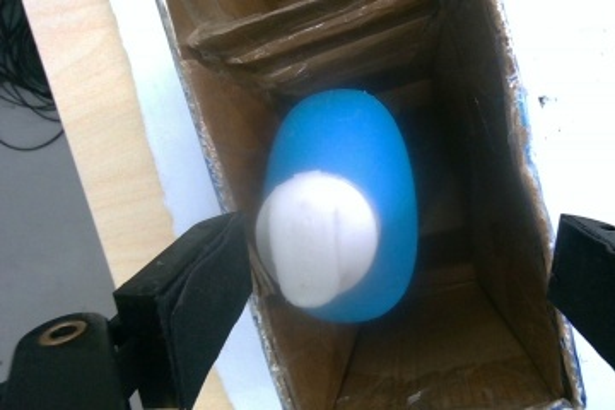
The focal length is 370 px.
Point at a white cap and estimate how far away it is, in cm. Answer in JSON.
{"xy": [318, 229], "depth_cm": 9.0}
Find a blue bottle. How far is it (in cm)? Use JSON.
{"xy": [339, 216], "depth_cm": 9.0}
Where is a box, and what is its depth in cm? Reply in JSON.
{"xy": [468, 349], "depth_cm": 18.0}
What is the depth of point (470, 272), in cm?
27.8
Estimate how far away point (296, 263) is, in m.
0.092
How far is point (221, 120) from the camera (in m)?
0.135
